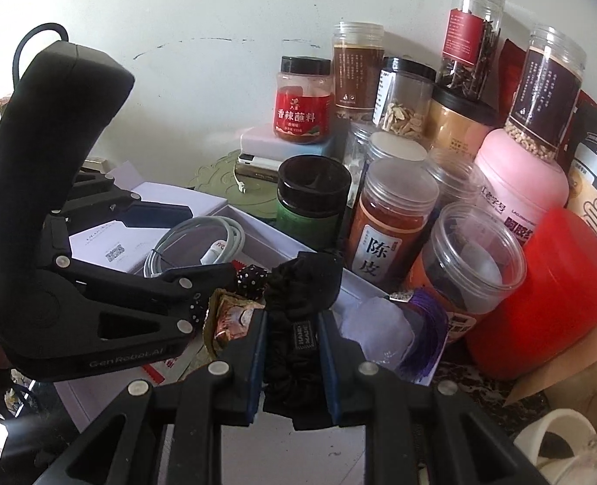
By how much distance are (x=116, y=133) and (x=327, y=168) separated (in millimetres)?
573

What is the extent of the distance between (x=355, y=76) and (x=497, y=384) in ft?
1.186

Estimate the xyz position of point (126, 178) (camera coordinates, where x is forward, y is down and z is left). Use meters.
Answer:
(0.357, -0.105, 0.277)

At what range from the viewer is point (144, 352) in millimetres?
86

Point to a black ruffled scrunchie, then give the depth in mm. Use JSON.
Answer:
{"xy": [297, 316], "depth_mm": 118}

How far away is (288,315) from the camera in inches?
4.69

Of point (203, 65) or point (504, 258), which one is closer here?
point (504, 258)

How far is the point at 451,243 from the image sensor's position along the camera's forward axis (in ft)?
0.561

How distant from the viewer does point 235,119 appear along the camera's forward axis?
396mm

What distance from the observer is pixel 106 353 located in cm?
7.0

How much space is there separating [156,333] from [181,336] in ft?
0.037

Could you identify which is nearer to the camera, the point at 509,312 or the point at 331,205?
the point at 509,312

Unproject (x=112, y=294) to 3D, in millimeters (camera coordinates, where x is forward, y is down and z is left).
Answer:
(95, 23, 82)

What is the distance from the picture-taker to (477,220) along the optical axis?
185mm

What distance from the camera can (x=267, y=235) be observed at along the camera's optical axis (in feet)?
0.777

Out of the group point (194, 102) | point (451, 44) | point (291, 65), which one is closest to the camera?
point (451, 44)

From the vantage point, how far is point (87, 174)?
0.437ft

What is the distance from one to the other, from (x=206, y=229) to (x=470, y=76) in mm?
303
